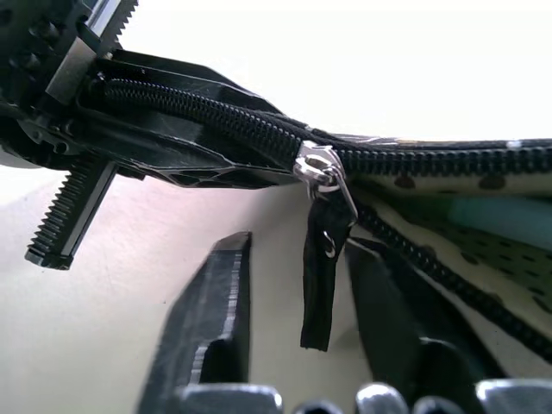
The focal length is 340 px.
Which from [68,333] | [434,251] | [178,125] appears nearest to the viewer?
[434,251]

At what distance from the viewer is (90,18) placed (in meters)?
0.10

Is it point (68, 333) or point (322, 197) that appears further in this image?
point (68, 333)

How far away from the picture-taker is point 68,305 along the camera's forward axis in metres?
0.17

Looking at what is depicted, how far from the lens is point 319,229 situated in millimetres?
78

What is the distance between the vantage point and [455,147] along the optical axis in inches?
2.48

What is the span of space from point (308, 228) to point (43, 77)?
84 mm

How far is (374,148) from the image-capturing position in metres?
0.07

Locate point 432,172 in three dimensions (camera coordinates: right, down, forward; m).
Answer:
(0.031, -0.006, 0.065)

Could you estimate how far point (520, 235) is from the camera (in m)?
0.07

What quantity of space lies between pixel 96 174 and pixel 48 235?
0.085 feet

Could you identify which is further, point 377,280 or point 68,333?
point 68,333

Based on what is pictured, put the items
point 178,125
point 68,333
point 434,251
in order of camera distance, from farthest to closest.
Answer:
point 68,333 > point 178,125 > point 434,251

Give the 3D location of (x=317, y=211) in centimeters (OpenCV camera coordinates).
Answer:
(1.0, 0.1, 7.7)

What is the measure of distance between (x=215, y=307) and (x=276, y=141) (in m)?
0.04

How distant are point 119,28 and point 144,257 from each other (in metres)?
0.11

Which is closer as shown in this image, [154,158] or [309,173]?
[309,173]

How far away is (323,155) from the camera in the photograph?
0.07 meters

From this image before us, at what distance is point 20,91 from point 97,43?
2.5 centimetres

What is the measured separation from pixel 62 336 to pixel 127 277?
1.60 inches

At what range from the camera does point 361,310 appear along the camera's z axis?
3.36 inches

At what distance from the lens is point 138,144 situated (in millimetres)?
102

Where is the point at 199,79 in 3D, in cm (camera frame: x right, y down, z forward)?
(-2.1, -3.6, 9.7)
